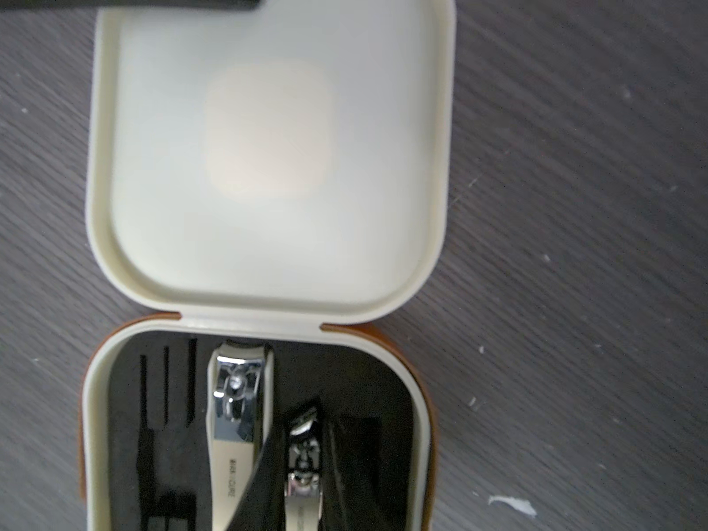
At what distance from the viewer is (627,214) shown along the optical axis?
10.2cm

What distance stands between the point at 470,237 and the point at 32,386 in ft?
0.550

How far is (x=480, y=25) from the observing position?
0.310 ft

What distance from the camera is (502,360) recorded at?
105 millimetres

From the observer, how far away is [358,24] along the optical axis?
91 mm

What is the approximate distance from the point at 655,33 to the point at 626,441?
11.5 cm

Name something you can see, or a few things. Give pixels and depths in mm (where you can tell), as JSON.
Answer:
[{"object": "larger clipper", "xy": [233, 414], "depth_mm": 87}, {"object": "small clipper", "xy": [302, 488]}]

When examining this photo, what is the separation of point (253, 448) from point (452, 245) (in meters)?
0.086

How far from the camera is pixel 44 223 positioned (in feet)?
0.304

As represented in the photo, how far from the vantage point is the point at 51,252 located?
0.307ft

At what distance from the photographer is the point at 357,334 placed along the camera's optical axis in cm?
9.5

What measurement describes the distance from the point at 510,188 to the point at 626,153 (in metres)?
0.034

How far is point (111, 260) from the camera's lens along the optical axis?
0.302 feet

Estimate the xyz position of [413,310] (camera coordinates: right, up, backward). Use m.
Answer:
(0.019, -0.014, -0.102)

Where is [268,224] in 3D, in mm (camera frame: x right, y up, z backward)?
(-28, 12, -95)
